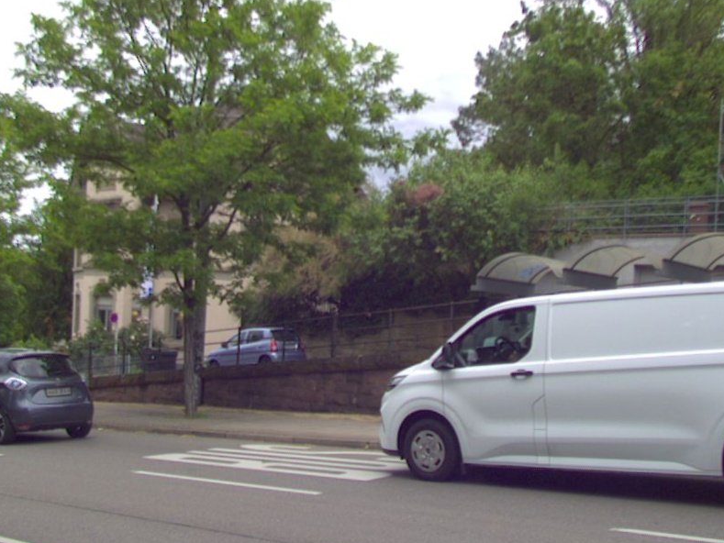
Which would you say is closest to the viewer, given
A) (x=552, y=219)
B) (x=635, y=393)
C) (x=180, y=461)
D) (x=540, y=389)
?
(x=635, y=393)

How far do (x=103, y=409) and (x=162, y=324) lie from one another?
92.5 ft

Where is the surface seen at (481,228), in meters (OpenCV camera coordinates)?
(3.29, -1.14, 25.99)

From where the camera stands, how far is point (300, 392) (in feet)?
64.9

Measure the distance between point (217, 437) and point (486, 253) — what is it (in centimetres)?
1257

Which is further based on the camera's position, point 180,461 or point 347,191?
point 347,191

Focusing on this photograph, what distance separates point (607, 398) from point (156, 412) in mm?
13779

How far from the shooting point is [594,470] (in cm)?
879

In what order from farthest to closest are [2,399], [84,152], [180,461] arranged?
[84,152] > [2,399] > [180,461]

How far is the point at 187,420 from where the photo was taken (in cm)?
1803

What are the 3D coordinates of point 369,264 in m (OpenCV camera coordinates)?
(0.17, -0.17, 26.17)

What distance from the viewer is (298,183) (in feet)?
64.9

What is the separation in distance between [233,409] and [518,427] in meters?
12.7

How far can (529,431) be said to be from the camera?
909cm

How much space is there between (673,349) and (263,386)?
13.3 metres

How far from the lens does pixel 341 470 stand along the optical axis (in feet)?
35.6

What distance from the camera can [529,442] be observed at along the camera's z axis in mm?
9052

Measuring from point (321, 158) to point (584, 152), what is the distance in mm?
18847

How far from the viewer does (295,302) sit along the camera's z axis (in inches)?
1235

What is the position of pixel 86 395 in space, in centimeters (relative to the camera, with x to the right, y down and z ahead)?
(-452, 198, 1467)

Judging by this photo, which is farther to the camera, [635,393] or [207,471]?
[207,471]

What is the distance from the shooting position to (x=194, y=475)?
1065 cm

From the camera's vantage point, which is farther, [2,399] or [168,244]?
[168,244]
